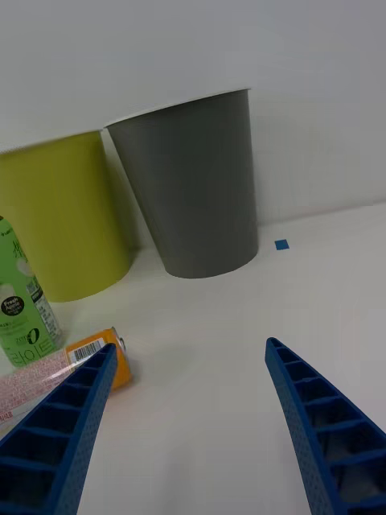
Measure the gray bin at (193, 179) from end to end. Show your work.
Physical size ≈ 22.6 cm
Endpoints: (176, 106), (220, 274)
Apparent size = √((220 - 176)² + (274 - 106)²) = 174 px
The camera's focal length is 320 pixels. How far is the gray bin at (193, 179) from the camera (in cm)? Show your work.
Distance = focal length × physical size / apparent size = 320 × 22.6 / 174 = 41.6 cm
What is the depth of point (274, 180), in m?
0.561
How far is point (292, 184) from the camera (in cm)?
56.3
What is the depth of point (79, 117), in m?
0.530
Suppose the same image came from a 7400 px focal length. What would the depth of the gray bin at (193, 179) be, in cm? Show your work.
Distance = focal length × physical size / apparent size = 7400 × 22.6 / 174 = 961.1 cm
